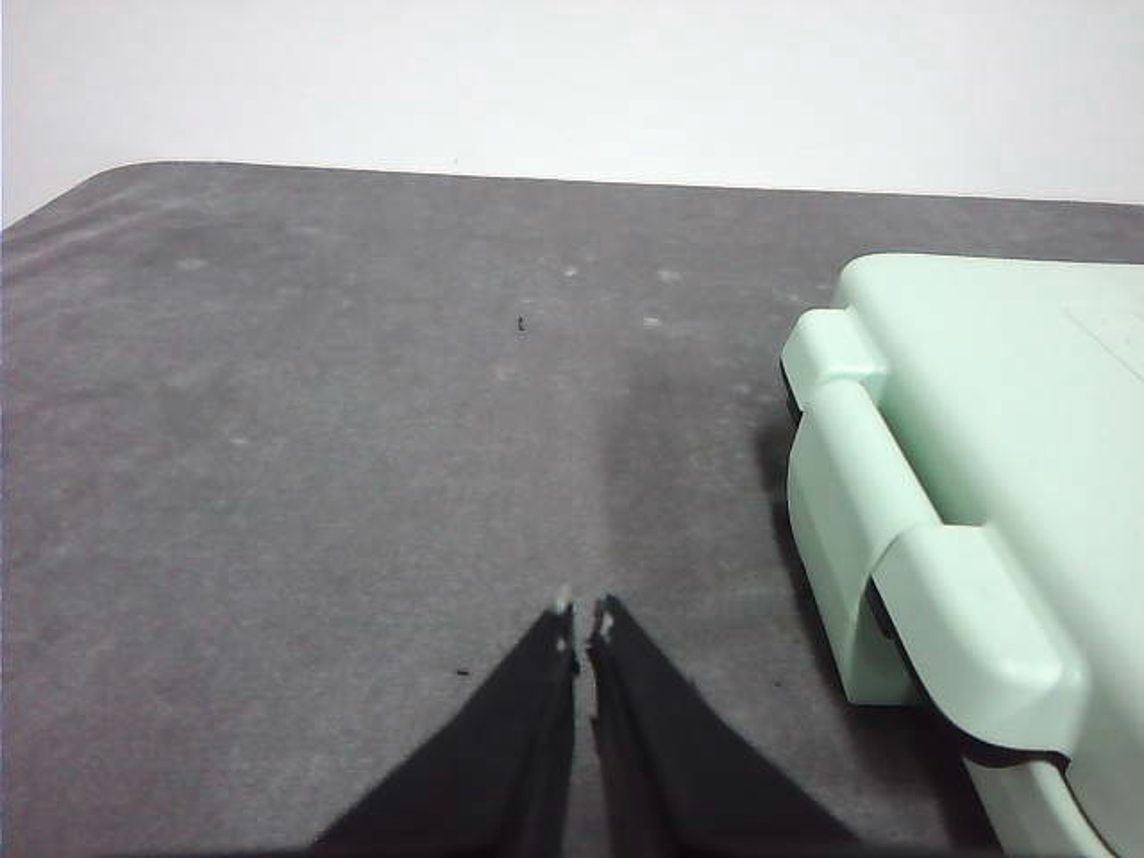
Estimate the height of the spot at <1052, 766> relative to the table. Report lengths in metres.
0.057 meters
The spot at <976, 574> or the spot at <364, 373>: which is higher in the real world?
the spot at <976, 574>
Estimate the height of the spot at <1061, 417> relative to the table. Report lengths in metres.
0.088 meters
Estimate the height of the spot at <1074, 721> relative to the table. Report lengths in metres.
0.070 meters
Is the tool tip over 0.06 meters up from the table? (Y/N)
Y
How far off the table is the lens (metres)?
0.205 meters
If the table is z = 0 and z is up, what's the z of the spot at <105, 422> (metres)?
0.000 meters
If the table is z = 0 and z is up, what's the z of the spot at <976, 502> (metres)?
0.079 meters
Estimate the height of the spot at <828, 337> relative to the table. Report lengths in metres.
0.077 meters
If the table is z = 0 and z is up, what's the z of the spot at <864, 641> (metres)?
0.036 meters
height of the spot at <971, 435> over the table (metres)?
0.085 meters
